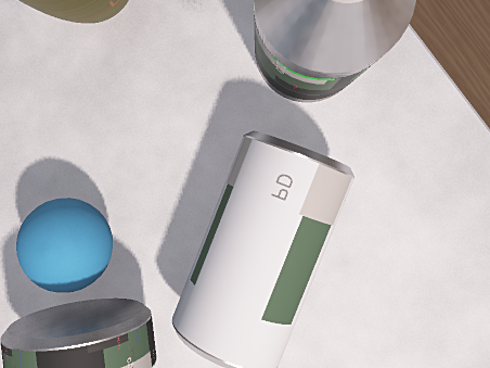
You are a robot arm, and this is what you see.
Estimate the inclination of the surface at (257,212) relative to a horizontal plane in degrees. about 19°
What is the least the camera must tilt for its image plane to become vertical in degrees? about 87°
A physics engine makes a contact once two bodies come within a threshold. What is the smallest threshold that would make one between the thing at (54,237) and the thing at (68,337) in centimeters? about 1.2 centimetres
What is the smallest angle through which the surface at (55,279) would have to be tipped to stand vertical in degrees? about 54°
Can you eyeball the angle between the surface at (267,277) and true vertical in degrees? about 80°
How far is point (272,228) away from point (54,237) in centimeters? about 12.0 centimetres
